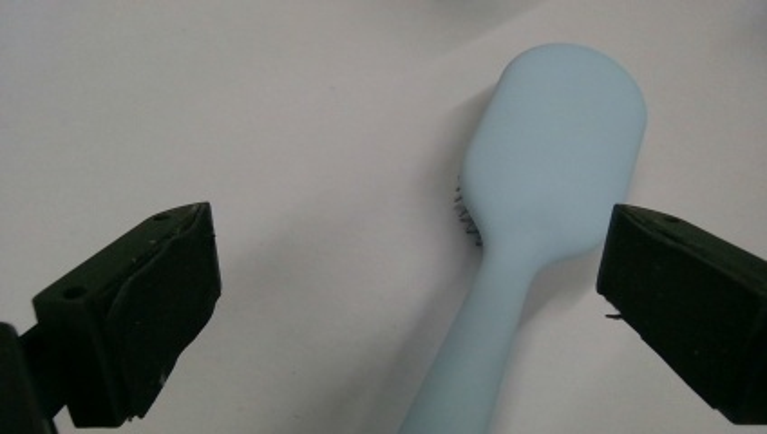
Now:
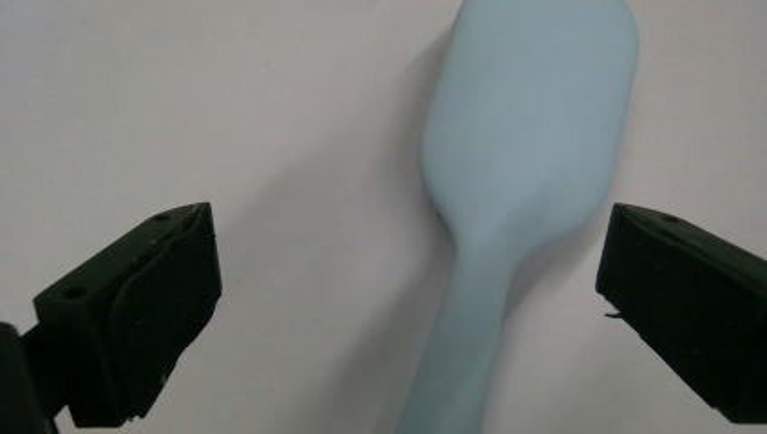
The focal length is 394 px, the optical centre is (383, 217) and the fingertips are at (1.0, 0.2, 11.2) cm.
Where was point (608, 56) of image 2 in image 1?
[624, 113]
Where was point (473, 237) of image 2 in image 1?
[501, 242]
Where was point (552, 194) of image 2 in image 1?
[571, 213]
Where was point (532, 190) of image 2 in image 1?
[555, 208]
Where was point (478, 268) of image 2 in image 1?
[503, 268]
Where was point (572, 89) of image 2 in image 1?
[594, 133]
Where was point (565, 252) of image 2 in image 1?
[573, 280]
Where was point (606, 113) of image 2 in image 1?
[621, 154]
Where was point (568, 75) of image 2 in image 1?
[591, 122]
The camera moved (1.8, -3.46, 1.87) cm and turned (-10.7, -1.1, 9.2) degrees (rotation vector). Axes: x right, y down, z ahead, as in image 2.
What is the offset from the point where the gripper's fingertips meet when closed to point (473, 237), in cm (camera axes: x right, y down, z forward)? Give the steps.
Same point in image 1: (501, 242)
Lens distortion: small
With the camera's turn undone = (501, 242) rotated by (10.7, 1.1, -9.2) degrees = (507, 148)
Disparity in y = 148 - 237 = -89 px
Pixels from centre = 148 - 217 = -69 px
Depth = (focal length * move down - pixels from centre * move ahead) / disparity = (394 * (-3.46) - (-69) * 1.87) / (-89) = (-1363.24 - (-129.03)) / (-89) = -1234.21 / (-89) = 13.9 cm
Right of the camera = (x - centre x) * depth / focal length = (473 - 383) * 13.9 / 394 = 3.2 cm
Down from the camera = (y - centre y) * depth / focal length = (237 - 217) * 13.9 / 394 = 0.7 cm
Offset = (right, down, depth) - fingertips = (3.2, 0.7, 13.9) - (1.0, 0.2, 11.2) = (2.2, 0.5, 2.7) cm
If I closed now, would that point be between the fingertips? no
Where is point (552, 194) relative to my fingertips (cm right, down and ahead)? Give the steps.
Same point in image 1: (571, 213)
Lens distortion: small
With the camera's turn undone = (571, 213) rotated by (10.7, 1.1, -9.2) degrees = (576, 106)
Disparity in y = 106 - 194 = -88 px
Pixels from centre = 106 - 217 = -111 px
Depth = (focal length * move down - pixels from centre * move ahead) / disparity = (394 * (-3.46) - (-111) * 1.87) / (-88) = (-1363.24 - (-207.57)) / (-88) = -1155.67 / (-88) = 13.1 cm
Right of the camera = (x - centre x) * depth / focal length = (552 - 383) * 13.1 / 394 = 5.6 cm
Down from the camera = (y - centre y) * depth / focal length = (194 - 217) * 13.1 / 394 = -0.8 cm
Offset = (right, down, depth) - fingertips = (5.6, -0.8, 13.1) - (1.0, 0.2, 11.2) = (4.6, -1.0, 1.9) cm
If I closed now, would that point be between the fingertips? no
